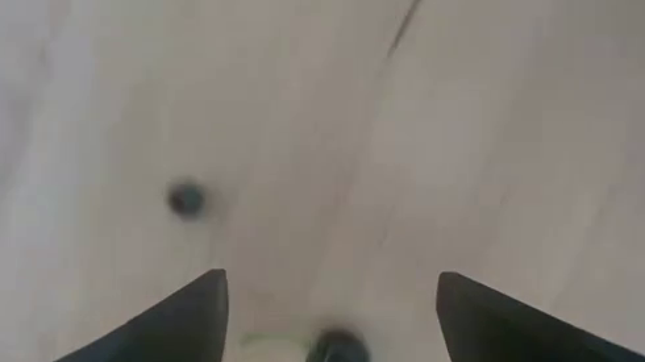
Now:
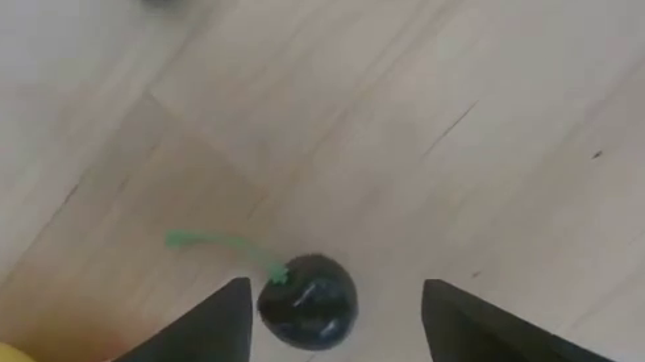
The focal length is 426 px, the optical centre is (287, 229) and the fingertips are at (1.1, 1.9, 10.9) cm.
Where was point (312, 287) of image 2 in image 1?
[332, 347]
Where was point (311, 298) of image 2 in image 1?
[333, 354]
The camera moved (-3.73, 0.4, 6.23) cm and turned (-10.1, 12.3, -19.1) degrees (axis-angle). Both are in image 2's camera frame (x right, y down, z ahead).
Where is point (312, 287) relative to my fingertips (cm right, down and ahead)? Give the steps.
In image 1: (332, 347)
Lens distortion: small
Corrected for the turn = (332, 347) rotated by (10.1, -12.3, 19.1) degrees = (214, 264)
Shift in x = 214 - 312 = -98 px
Pixels from centre = 214 - 287 = -73 px
Depth = (focal length · move right - pixels from centre · move ahead) / shift = (426 · (-3.73) - (-73) · 6.23) / (-98) = (-1588.98 - (-454.79)) / (-98) = -1134.19 / (-98) = 11.6 cm
Right of the camera = (x - centre x) · depth / focal length = (312 - 287) · 11.6 / 426 = 0.7 cm
Down from the camera = (y - centre y) · depth / focal length = (287 - 229) · 11.6 / 426 = 1.6 cm
Offset = (right, down, depth) - fingertips = (0.7, 1.6, 11.6) - (1.1, 1.9, 10.9) = (-0.4, -0.3, 0.7) cm
If I closed now, would that point be between the fingertips? maybe
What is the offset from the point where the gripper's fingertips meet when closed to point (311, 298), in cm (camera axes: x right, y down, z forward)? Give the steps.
In image 1: (333, 354)
Lens distortion: small
Corrected for the turn = (333, 354) rotated by (10.1, -12.3, 19.1) degrees = (212, 270)
Shift in x = 212 - 311 = -99 px
Pixels from centre = 212 - 287 = -75 px
Depth = (focal length · move right - pixels from centre · move ahead) / shift = (426 · (-3.73) - (-75) · 6.23) / (-99) = (-1588.98 - (-467.25)) / (-99) = -1121.73 / (-99) = 11.3 cm
Right of the camera = (x - centre x) · depth / focal length = (311 - 287) · 11.3 / 426 = 0.6 cm
Down from the camera = (y - centre y) · depth / focal length = (298 - 229) · 11.3 / 426 = 1.8 cm
Offset = (right, down, depth) - fingertips = (0.6, 1.8, 11.3) - (1.1, 1.9, 10.9) = (-0.5, -0.1, 0.4) cm
If I closed now, would that point be between the fingertips? yes
